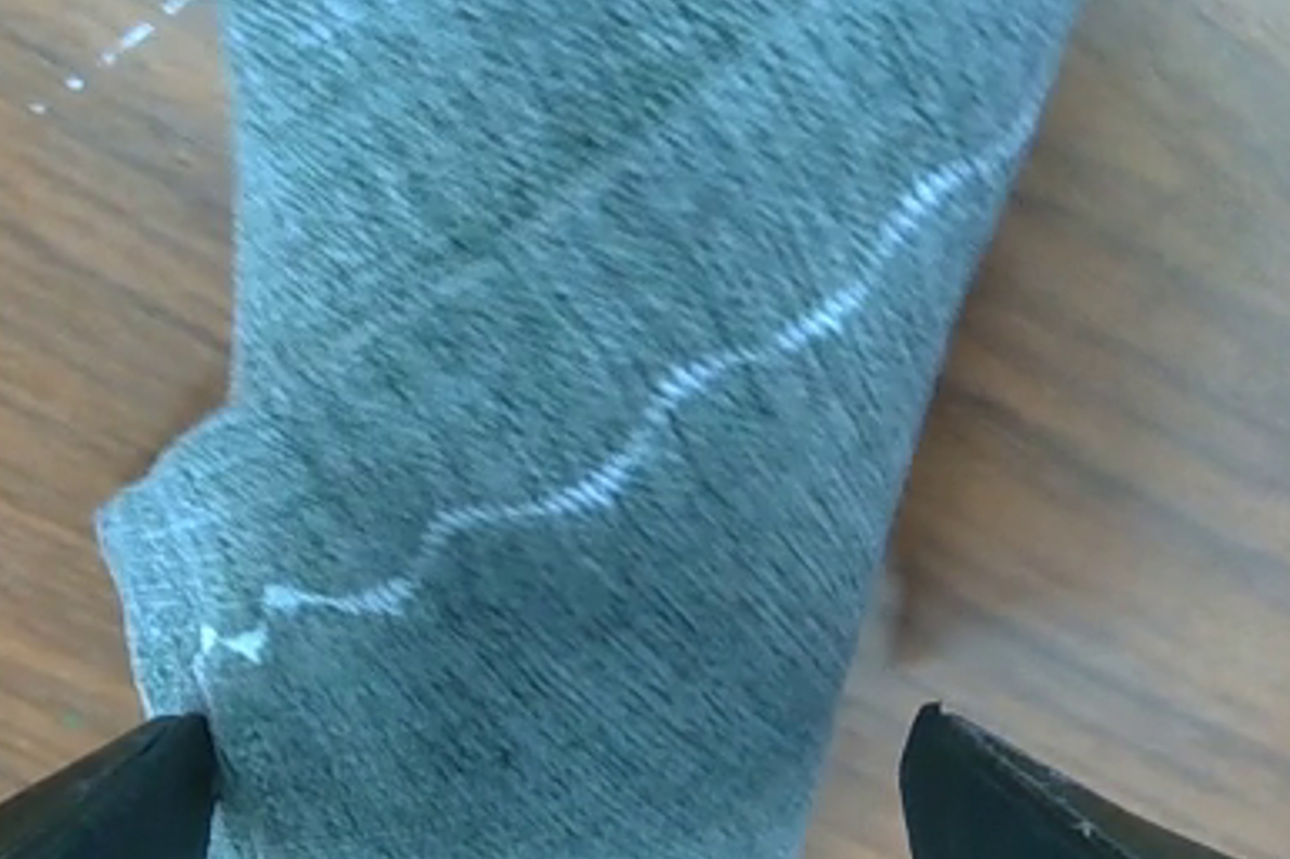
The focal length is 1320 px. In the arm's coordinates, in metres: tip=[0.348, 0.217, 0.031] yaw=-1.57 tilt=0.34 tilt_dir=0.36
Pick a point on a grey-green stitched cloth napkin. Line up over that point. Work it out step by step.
Grey-green stitched cloth napkin: at (646, 68)
Where the gripper would land: (552, 740)
Gap right in the picture ≈ 0.009 m
Gap up in the picture ≈ 0.075 m
Picture right, in the arm's axes = (cos(yaw), sin(yaw)) = (cos(-1.57), sin(-1.57)) = (0.001, -1.000)
Picture up, in the arm's axes = (-sin(yaw), cos(yaw)) = (1.000, 0.001)
Move = gap right * picture right + gap up * picture up = 0.009 * (0.001, -1.000) + 0.075 * (1.000, 0.001) = (0.075, -0.009) m
Goal = tip + move = (0.348, 0.217) + (0.075, -0.009) = (0.423, 0.208) m
Length of the move = sqrt(0.075^2 + (-0.009)^2) = 0.076 m
Lined up to begin with (within 0.02 m)? 0.076 >= 0.02, so no
